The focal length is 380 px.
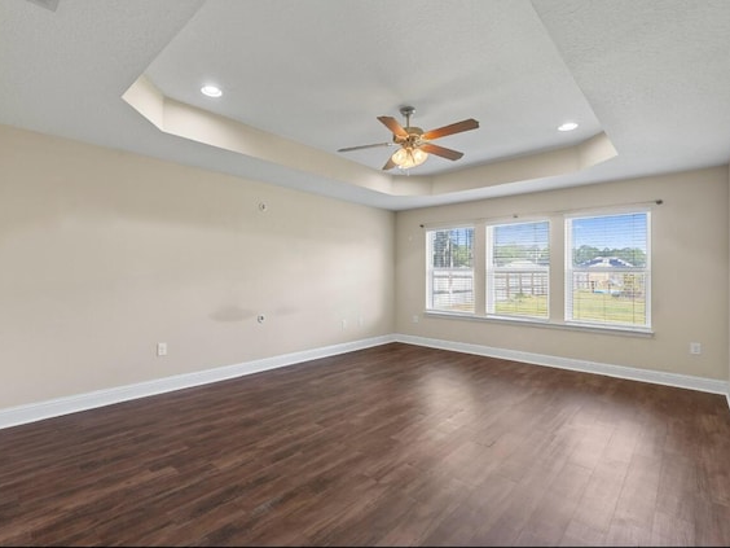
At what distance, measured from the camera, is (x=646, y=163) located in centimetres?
420

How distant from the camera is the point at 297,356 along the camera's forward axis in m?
5.27

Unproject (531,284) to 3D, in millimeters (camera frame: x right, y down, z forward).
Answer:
(2400, 150, 5653)

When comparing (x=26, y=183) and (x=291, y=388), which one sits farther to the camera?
(x=291, y=388)

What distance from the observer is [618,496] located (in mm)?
2226

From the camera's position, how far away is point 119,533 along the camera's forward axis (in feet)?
5.85

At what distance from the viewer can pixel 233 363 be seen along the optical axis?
453 centimetres

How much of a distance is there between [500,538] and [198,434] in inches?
86.7

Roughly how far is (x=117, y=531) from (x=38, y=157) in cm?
307

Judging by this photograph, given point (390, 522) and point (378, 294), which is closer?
point (390, 522)

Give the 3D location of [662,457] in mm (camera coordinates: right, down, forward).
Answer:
(2023, 1256, 2712)

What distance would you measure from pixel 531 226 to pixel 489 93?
2978mm

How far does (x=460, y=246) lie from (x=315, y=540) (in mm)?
5219

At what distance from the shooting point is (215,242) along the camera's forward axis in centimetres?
437

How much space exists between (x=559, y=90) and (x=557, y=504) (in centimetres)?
291

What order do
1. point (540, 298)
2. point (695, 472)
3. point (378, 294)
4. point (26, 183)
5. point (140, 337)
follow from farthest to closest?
point (378, 294)
point (540, 298)
point (140, 337)
point (26, 183)
point (695, 472)

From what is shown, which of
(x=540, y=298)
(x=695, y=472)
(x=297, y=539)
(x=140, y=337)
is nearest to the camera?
(x=297, y=539)

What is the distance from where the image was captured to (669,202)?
4.56 m

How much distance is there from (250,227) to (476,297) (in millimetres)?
3618

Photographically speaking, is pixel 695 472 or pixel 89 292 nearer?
pixel 695 472

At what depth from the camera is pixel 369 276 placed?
6528mm

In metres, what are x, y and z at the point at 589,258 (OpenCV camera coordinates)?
(2.94, -0.20, 5.17)

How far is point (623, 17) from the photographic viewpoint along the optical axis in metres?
1.85
